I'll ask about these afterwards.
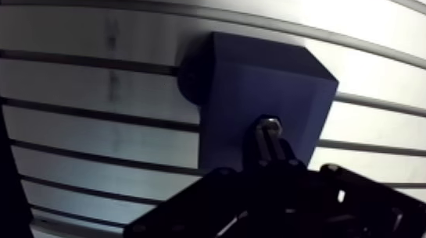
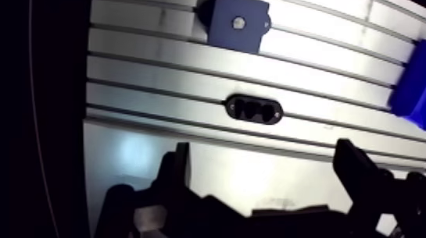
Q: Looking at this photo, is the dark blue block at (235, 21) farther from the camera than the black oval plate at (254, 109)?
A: no
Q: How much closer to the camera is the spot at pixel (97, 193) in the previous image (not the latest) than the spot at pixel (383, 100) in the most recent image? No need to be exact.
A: 22 cm
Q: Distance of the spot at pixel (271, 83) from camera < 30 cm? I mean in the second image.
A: no
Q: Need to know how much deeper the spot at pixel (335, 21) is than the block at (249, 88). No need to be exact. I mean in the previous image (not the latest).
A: 5 cm
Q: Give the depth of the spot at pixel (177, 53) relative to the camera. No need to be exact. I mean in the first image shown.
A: 23 cm
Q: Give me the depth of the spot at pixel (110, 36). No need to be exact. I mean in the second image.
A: 47 cm
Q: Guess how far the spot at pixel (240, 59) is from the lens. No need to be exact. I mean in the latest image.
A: 49 cm
